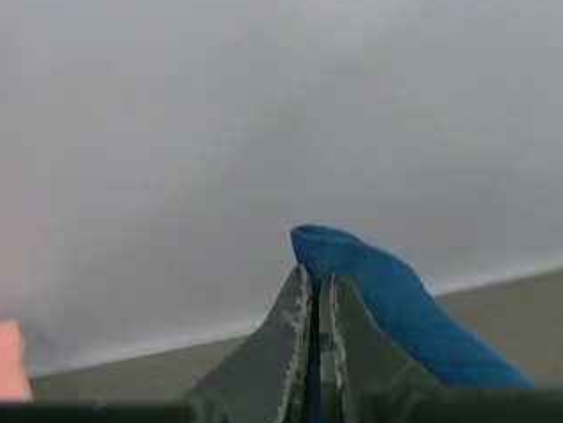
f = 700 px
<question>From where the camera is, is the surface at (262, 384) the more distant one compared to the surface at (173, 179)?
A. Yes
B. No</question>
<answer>B. No</answer>
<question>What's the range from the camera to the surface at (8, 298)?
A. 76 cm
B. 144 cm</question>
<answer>A. 76 cm</answer>
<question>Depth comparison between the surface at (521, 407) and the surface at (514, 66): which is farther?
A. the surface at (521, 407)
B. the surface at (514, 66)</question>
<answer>B. the surface at (514, 66)</answer>
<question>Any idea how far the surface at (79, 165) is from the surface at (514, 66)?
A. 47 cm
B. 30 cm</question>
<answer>A. 47 cm</answer>
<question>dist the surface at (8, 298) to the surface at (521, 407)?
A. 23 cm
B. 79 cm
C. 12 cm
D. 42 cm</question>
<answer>B. 79 cm</answer>
